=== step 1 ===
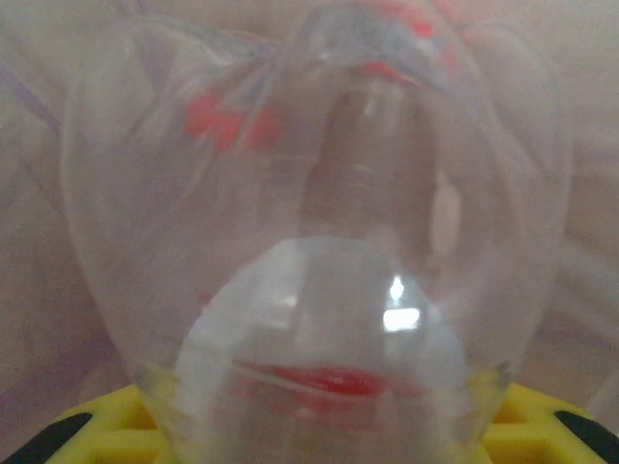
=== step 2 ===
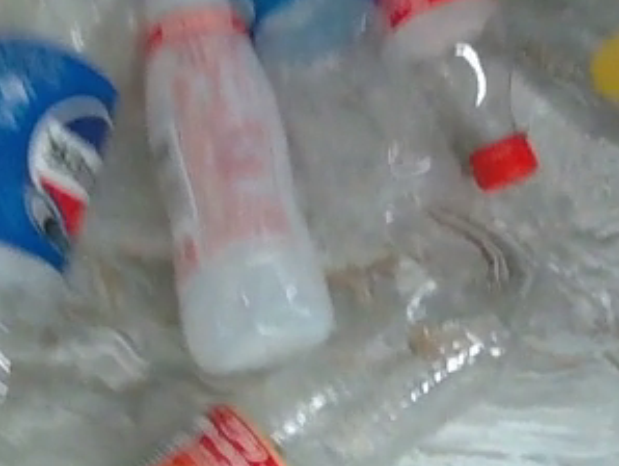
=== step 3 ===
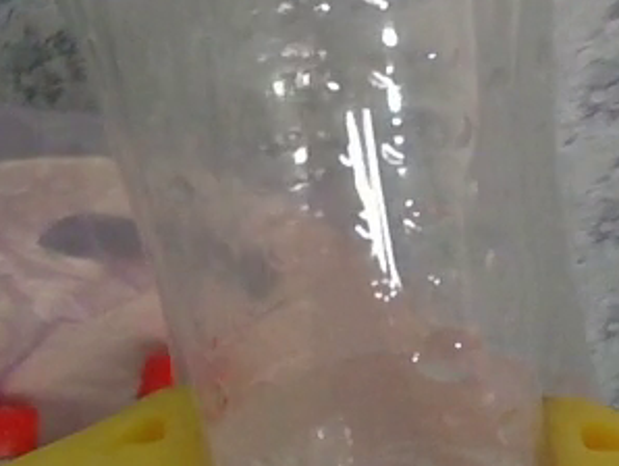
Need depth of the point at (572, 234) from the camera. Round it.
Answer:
42 centimetres
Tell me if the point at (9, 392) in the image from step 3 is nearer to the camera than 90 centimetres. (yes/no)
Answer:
yes
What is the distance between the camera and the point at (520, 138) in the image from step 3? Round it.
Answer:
37 centimetres
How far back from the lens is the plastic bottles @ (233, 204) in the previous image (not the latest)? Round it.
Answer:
31 centimetres
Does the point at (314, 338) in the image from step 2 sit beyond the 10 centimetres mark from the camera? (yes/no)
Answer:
yes
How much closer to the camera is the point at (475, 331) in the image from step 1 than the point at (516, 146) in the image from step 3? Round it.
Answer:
14 centimetres
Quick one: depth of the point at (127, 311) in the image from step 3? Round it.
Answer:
32 centimetres
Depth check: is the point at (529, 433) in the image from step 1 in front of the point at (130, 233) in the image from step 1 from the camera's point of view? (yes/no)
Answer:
yes
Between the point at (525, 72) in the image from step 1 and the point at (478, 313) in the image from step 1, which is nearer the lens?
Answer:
the point at (478, 313) in the image from step 1
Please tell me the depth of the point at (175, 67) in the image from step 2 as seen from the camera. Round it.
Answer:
33 centimetres
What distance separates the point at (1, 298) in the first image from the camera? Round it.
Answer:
21 centimetres
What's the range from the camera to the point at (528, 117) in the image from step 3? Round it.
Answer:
36 centimetres
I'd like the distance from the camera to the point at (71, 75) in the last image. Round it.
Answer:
38 centimetres
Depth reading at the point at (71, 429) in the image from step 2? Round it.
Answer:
32 centimetres
